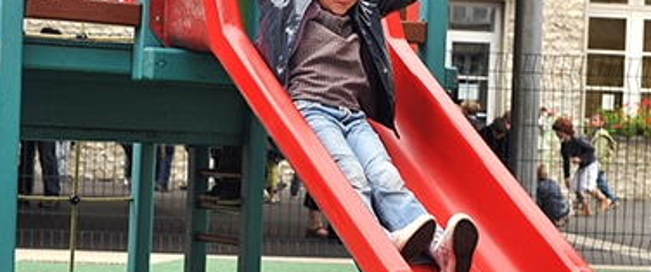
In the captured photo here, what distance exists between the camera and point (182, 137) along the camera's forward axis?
7686 millimetres

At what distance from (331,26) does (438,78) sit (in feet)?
3.66

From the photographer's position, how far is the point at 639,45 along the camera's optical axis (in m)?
28.9

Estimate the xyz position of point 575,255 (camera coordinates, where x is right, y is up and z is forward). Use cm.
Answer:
(76, -36, 474)

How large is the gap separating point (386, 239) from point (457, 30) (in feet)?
80.1

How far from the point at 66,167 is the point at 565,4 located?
1113 cm

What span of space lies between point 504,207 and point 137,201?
176 inches

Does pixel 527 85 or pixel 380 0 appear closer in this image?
pixel 380 0

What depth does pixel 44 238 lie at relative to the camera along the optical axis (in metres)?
13.4

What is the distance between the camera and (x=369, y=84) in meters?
5.45

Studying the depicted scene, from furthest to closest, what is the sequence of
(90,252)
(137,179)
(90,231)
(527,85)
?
1. (527,85)
2. (90,231)
3. (90,252)
4. (137,179)

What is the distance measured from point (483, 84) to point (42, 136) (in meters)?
13.0

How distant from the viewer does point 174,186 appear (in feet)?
82.3

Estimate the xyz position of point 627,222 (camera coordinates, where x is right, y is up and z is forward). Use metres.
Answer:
(3.91, -1.12, 20.26)

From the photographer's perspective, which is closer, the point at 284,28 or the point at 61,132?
the point at 284,28

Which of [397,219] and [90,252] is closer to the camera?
[397,219]

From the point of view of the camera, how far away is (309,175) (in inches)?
183

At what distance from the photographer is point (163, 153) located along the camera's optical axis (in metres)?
23.1

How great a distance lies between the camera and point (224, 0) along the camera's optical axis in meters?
5.50

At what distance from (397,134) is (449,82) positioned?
3.99ft

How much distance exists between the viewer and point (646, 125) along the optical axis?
80.5 ft

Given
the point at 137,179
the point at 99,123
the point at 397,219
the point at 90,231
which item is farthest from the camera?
the point at 90,231

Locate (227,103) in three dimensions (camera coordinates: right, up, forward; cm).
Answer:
(-50, 17, 787)
